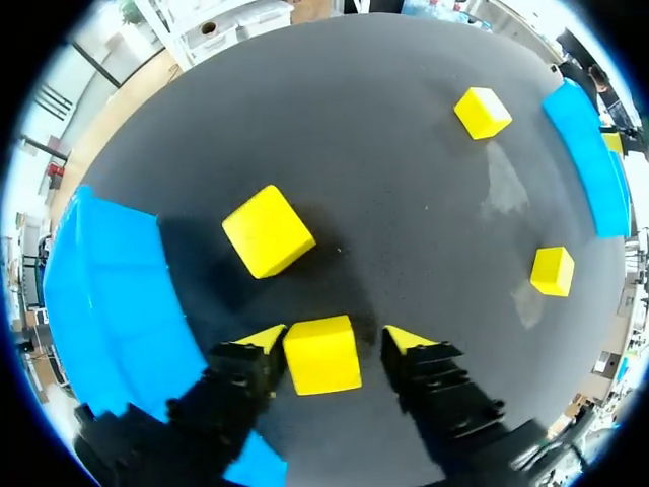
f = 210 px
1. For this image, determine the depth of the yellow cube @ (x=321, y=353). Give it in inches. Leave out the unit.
3.3
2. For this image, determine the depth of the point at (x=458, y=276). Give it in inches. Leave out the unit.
4.5
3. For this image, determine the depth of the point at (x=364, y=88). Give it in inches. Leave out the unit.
4.8
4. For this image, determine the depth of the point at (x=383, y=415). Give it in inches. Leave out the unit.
4.2
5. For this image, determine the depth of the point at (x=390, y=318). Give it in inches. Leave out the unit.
4.4
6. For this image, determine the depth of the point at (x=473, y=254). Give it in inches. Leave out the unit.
4.6
